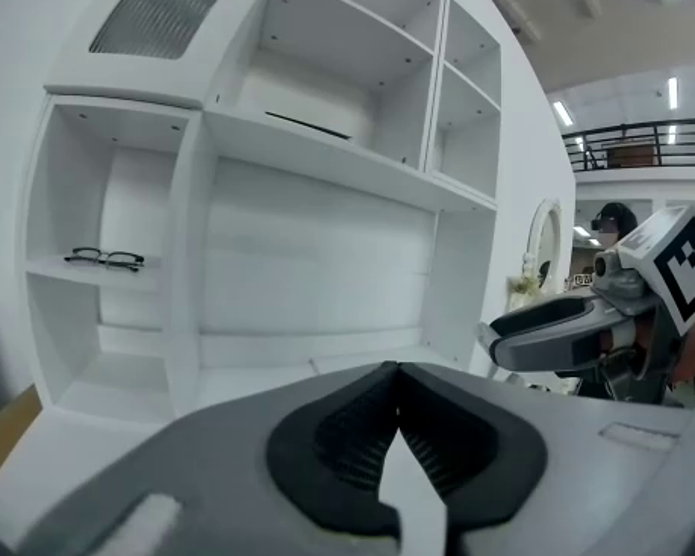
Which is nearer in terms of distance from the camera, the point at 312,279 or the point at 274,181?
the point at 274,181

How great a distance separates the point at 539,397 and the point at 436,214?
2.580 ft

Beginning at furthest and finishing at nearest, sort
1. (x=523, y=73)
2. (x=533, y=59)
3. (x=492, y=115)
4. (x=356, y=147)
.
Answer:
(x=533, y=59) > (x=523, y=73) > (x=492, y=115) > (x=356, y=147)

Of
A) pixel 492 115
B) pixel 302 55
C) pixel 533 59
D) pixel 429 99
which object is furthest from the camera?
pixel 533 59

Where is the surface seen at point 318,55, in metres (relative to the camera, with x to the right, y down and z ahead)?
(-0.105, -0.573, 0.447)

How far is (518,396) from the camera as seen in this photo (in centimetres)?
6.3

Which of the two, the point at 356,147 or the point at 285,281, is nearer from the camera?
the point at 356,147

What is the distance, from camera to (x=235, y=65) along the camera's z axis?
1.029 ft

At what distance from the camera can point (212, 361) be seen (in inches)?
21.64

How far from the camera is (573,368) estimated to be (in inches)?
4.30

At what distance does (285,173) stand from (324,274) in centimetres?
28.9

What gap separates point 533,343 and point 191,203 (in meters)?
0.48

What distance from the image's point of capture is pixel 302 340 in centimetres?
63.6

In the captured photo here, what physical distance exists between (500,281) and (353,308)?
2.728ft

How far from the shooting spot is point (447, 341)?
698 mm

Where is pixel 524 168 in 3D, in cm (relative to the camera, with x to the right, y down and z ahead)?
(99.7, -61.8, 96.8)

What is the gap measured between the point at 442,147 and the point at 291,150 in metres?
0.59

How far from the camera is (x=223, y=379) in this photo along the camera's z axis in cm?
51.3

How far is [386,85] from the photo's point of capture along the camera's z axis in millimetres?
524

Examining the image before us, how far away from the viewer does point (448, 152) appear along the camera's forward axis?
26.78 inches

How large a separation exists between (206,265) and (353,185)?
0.42 metres

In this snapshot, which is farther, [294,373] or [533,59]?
[533,59]

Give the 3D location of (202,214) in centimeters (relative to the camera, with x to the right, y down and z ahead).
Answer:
(-30.3, -12.2, 43.7)
